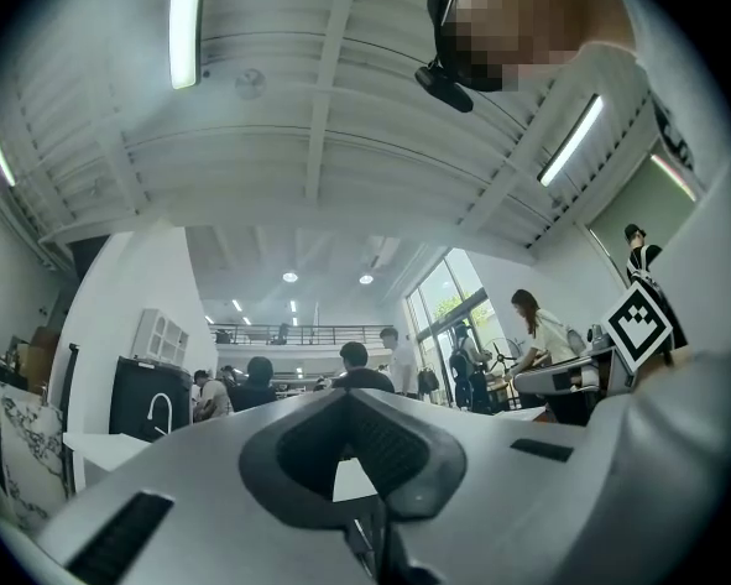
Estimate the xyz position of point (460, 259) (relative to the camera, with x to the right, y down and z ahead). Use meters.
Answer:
(2.635, -0.924, 4.850)

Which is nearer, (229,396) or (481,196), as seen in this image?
(229,396)

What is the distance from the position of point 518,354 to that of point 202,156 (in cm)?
515.5

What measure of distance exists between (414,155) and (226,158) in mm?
1609

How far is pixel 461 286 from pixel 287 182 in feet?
15.787

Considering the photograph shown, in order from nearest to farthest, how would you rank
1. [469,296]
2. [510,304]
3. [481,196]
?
1. [481,196]
2. [510,304]
3. [469,296]

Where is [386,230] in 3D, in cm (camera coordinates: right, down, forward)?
(22.0, -63.5, 185.8)

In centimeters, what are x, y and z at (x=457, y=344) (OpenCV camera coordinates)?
(120.1, 67.2, 226.8)

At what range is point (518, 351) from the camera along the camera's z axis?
9.450 ft

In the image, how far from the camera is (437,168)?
1.551 metres

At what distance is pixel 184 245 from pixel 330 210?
285.7cm

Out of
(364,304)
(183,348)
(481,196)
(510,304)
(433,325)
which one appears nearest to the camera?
(481,196)

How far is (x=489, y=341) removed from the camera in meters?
3.900

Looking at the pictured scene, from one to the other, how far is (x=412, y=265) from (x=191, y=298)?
5.953 meters

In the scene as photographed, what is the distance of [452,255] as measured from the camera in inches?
203.93

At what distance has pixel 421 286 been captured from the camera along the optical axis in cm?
660.9

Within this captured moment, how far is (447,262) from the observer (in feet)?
17.528

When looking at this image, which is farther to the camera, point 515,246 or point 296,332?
point 296,332

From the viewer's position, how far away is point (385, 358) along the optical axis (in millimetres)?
6776

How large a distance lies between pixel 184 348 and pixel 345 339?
5120mm

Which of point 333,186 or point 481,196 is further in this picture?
point 481,196

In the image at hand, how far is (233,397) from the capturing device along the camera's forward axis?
44.16 inches

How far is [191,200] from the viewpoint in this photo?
1.222 m
